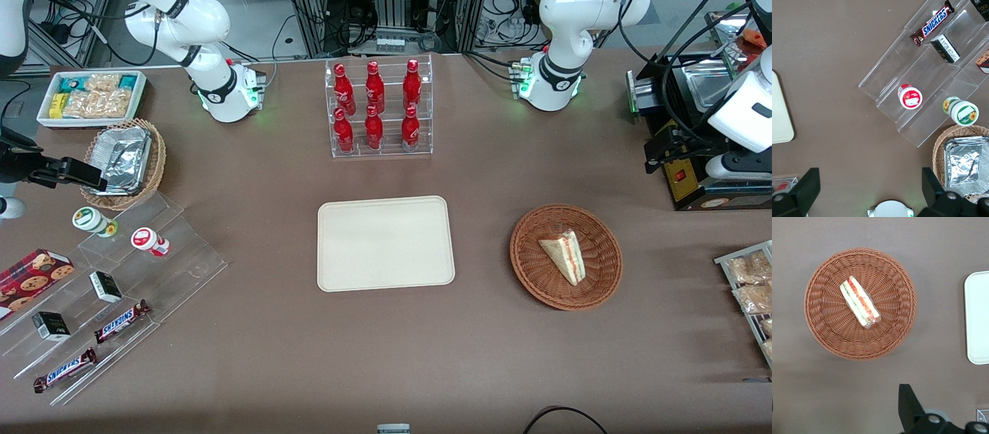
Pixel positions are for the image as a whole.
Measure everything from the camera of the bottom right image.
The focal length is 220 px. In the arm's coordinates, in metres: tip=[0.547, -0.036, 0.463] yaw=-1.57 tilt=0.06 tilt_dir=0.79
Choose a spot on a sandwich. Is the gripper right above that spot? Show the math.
Sandwich: pixel (860, 302)
Spot straight below the gripper: (854, 316)
Error right in the picture ≈ 0.017 m
Error up in the picture ≈ 0.044 m
Picture right, in the arm's axes = (cos(yaw), sin(yaw)) = (cos(-1.57), sin(-1.57)) = (0.001, -1.000)
Picture up, in the arm's axes = (-sin(yaw), cos(yaw)) = (1.000, 0.001)
Move = error right × picture right + error up × picture up = 0.017 × (0.001, -1.000) + 0.044 × (1.000, 0.001) = (0.044, -0.017) m
New position = tip + move = (0.547, -0.036) + (0.044, -0.017) = (0.591, -0.053) m
Length of the move = √(0.044² + (-0.017)²) = 0.047 m
Lined up (within 0.02 m)? 0.047 ≥ 0.02, so no
